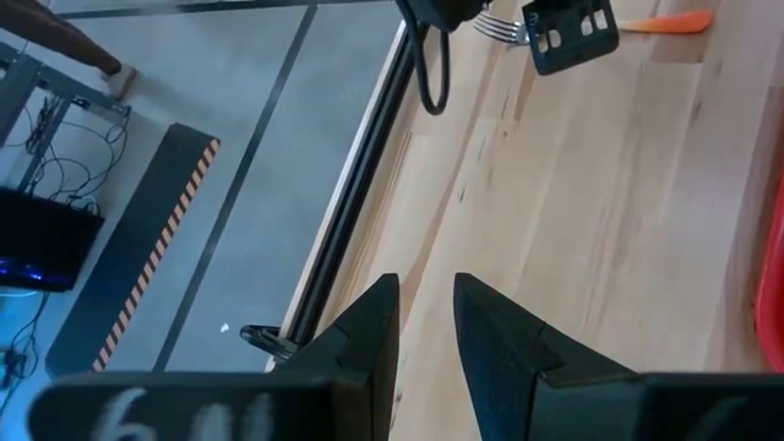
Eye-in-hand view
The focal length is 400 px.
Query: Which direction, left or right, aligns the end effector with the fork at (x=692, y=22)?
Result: right
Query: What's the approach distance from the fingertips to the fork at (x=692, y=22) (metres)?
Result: 0.283 m
